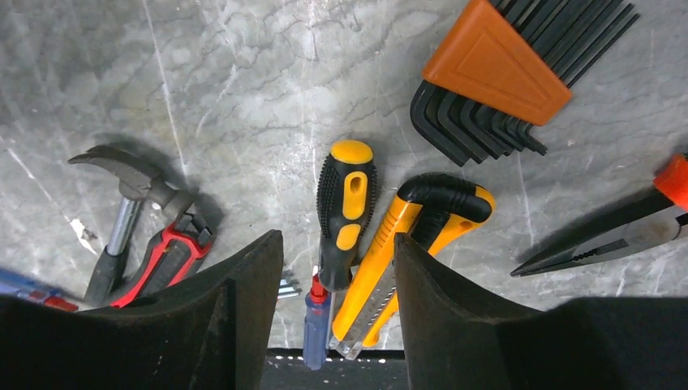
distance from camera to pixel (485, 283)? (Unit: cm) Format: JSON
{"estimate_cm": 19}

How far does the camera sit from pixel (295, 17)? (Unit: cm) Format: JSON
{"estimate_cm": 14}

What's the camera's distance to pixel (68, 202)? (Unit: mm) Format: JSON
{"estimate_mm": 233}

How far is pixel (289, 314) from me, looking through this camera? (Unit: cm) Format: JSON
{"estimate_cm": 24}

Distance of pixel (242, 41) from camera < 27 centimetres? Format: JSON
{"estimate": true}

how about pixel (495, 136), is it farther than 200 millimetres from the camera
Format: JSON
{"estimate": false}

